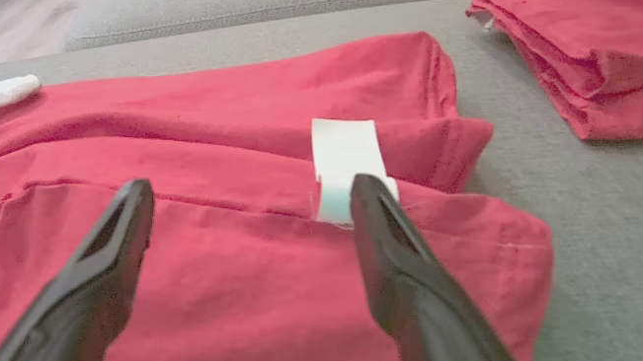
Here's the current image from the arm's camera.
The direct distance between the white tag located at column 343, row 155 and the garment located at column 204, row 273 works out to 7 cm.
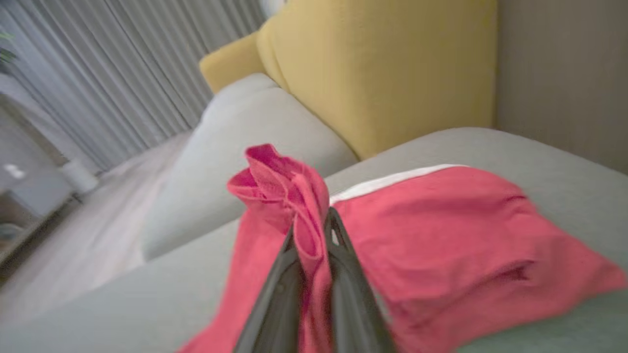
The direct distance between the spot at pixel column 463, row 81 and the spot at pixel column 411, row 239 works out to 42 cm.
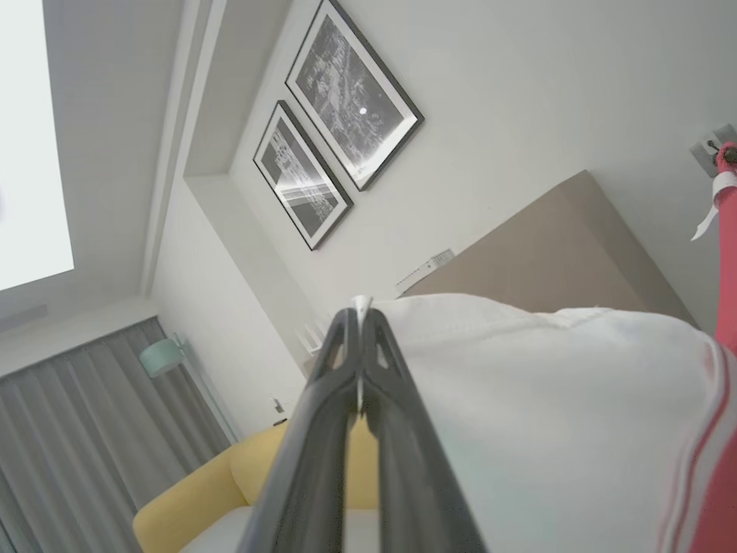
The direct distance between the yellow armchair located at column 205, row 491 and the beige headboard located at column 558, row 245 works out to 250 cm.
